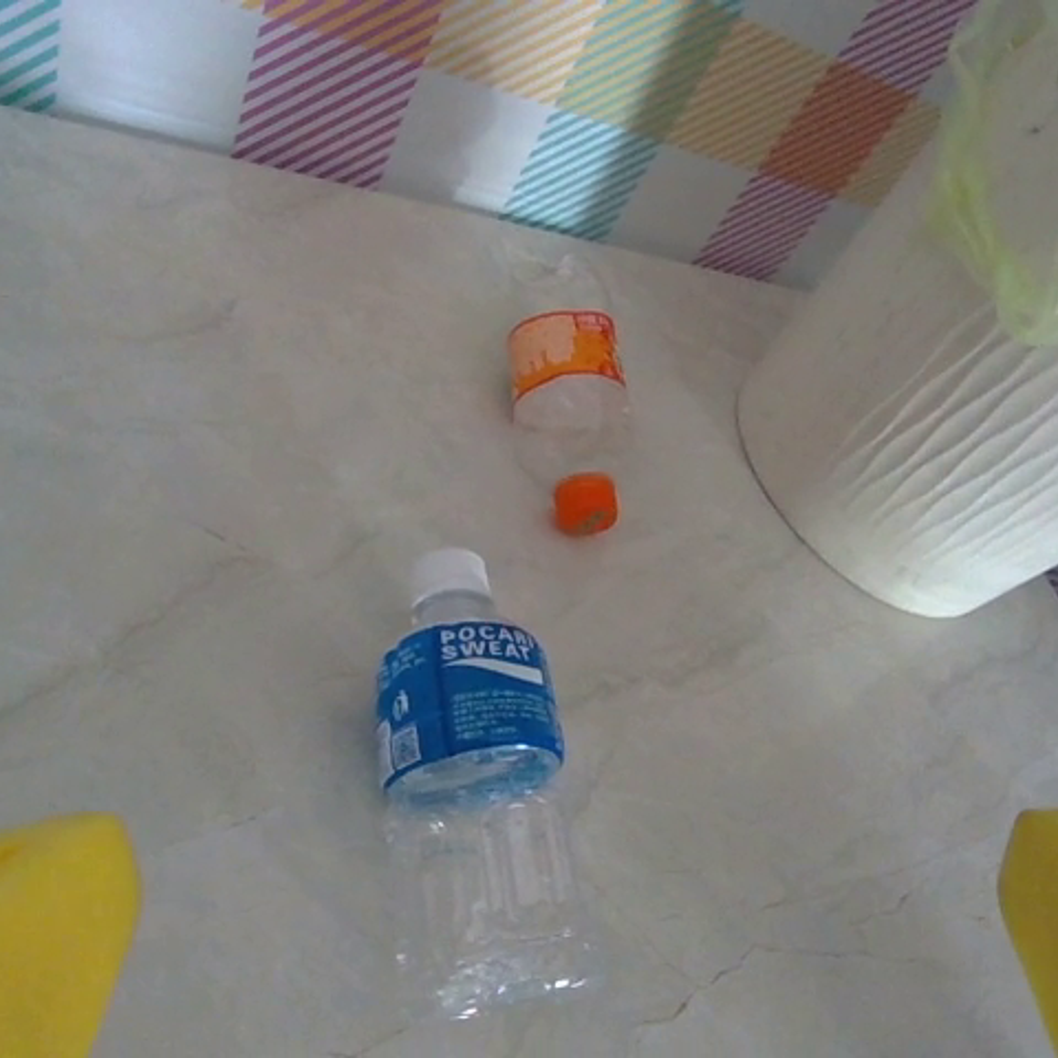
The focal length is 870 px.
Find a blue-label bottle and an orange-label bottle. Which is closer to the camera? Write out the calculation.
Blue-label bottle: pixel (470, 710), depth ≈ 28.0 cm
Orange-label bottle: pixel (565, 362), depth ≈ 43.3 cm
Comparison: 28.0 < 43.3
Closer to the camera: blue-label bottle
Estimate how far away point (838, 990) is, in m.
0.354
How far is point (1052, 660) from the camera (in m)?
0.582
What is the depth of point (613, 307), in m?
0.575
